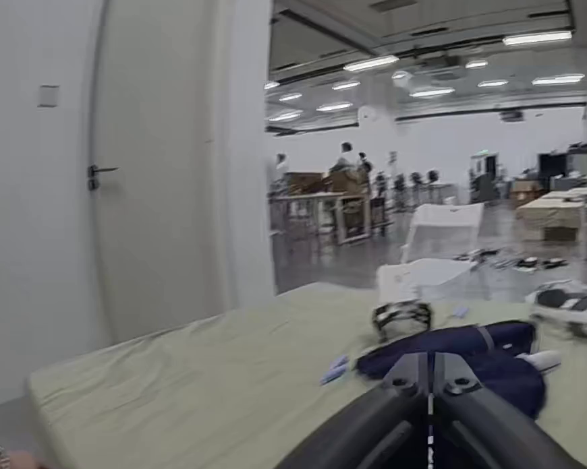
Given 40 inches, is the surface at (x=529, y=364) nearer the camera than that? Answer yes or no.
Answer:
Yes.
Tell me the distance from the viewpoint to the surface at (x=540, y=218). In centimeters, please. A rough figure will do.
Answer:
413 centimeters.
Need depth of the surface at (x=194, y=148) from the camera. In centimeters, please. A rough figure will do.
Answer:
228 centimeters.
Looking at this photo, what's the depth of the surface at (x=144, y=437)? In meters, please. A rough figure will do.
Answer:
0.62 meters.
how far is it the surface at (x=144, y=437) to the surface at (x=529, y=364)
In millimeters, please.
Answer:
717 millimeters.
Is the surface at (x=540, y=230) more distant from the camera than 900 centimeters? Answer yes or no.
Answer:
No.
